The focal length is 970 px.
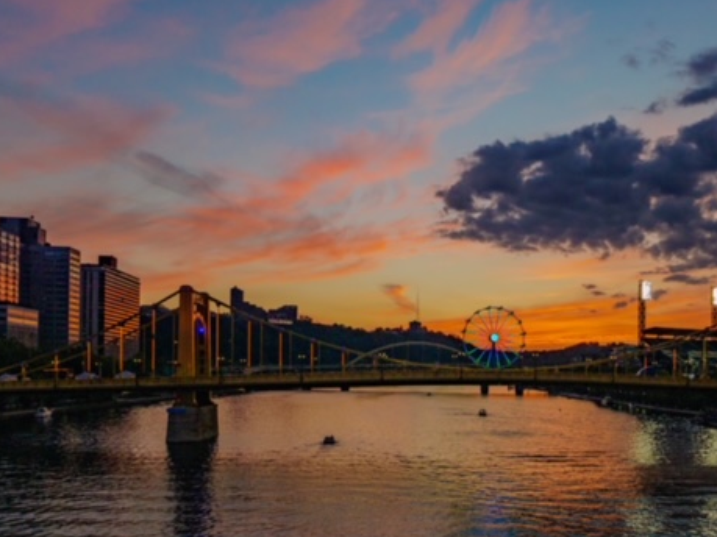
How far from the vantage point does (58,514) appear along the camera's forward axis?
7669 centimetres

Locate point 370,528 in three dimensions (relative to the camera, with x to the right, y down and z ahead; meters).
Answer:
(0.93, 18.82, 70.24)

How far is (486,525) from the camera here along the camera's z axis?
7072 cm

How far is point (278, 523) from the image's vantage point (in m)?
72.2

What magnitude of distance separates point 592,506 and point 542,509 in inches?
190

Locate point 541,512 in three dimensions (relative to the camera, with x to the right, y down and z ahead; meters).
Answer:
(14.24, 19.08, 74.97)

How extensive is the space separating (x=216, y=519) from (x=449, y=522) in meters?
17.5

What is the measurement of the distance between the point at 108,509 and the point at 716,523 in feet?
154

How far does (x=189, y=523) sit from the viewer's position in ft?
237

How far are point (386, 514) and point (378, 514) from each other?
0.60m

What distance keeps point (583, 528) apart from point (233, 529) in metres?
25.1

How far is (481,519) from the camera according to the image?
239ft

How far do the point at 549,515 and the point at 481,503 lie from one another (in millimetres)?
7150

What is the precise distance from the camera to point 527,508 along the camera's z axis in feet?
252

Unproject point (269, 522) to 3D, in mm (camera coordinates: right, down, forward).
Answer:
(-6584, 18936, 72841)

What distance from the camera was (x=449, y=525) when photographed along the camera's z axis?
70802 mm

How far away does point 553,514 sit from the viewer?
7460 centimetres

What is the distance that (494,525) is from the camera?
70.6 m
